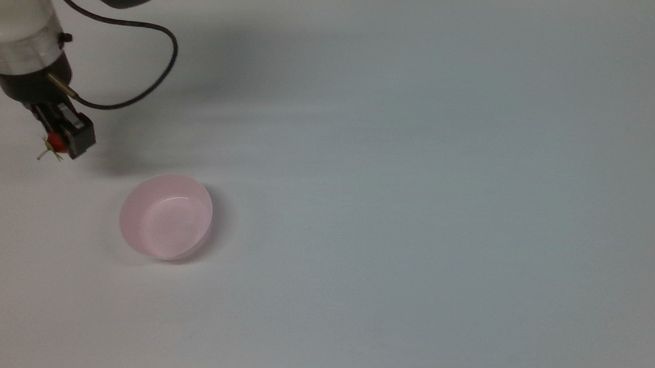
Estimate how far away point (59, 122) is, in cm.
76.9
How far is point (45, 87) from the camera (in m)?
0.698
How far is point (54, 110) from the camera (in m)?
0.727
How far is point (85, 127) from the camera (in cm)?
74.2
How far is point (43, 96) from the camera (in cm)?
70.5
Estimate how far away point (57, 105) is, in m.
0.725
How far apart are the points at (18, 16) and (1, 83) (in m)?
0.113
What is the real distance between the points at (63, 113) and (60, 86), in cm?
3.5
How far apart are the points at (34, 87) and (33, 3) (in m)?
0.108
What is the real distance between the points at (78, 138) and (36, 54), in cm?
12.8
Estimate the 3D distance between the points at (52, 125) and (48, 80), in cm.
8.2
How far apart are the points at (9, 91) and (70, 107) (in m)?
0.063
